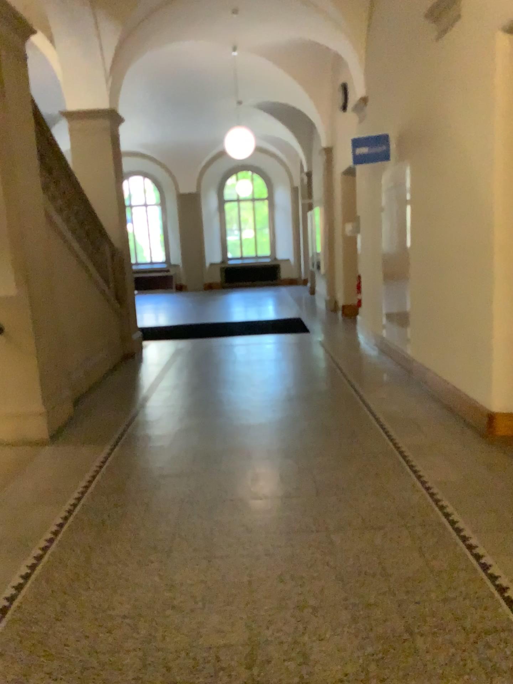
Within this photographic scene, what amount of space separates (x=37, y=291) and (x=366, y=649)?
3578 mm

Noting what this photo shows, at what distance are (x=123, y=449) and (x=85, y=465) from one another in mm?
348

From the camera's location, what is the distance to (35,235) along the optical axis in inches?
173

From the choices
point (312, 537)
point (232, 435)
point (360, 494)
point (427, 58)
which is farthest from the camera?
point (427, 58)

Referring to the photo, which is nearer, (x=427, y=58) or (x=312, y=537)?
(x=312, y=537)

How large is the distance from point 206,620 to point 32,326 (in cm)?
291

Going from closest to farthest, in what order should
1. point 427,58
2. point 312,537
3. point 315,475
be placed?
point 312,537 < point 315,475 < point 427,58

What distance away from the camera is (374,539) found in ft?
9.03

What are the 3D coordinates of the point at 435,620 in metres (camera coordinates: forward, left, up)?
(2.16, -0.69, -1.10)

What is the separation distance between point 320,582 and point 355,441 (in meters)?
1.70

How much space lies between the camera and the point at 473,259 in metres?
4.00

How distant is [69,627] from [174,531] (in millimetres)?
782

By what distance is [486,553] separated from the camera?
260 centimetres

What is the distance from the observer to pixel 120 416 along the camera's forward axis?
16.4ft

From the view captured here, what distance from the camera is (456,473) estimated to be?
3.44m

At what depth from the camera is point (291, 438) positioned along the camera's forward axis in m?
4.19

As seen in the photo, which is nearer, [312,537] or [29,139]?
[312,537]

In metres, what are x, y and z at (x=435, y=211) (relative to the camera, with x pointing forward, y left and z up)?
(4.73, -1.52, 1.04)

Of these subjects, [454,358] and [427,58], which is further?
[427,58]

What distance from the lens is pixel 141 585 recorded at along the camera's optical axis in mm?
2484

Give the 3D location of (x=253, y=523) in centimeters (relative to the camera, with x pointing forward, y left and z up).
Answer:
(297, 1, -100)

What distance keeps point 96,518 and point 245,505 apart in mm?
834

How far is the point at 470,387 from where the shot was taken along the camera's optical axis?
420 centimetres
